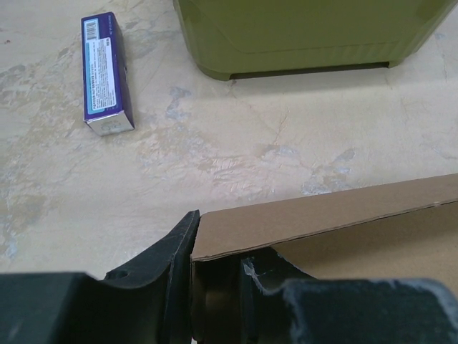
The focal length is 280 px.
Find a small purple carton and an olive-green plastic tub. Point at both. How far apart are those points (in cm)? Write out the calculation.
Small purple carton: pixel (107, 99), depth ≈ 34.7 cm
Olive-green plastic tub: pixel (232, 36), depth ≈ 31.9 cm
Difference in the image plane ≈ 17.0 cm
Depth difference = 34.7 − 31.9 = 2.8 cm
Total distance = √(difference in the image plane² + depth difference²) = √(17.0² + 2.8²) = 17.2 cm
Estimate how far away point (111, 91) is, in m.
0.352
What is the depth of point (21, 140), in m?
0.370
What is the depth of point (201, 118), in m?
0.379
